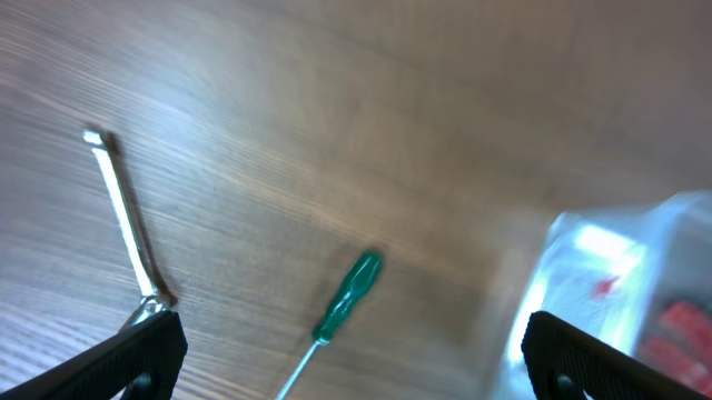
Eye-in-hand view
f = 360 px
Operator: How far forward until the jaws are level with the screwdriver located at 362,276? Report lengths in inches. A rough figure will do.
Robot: 5 in.
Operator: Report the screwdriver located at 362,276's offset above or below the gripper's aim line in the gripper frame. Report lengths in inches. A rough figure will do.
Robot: 3 in down.
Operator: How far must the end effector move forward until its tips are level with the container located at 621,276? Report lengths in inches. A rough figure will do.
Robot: 7 in.
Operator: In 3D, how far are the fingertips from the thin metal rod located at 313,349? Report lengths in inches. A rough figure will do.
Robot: 7 in.
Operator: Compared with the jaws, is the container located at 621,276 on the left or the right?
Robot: Right.
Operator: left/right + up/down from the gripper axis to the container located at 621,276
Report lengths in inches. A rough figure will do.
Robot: 9 in right and 5 in down.
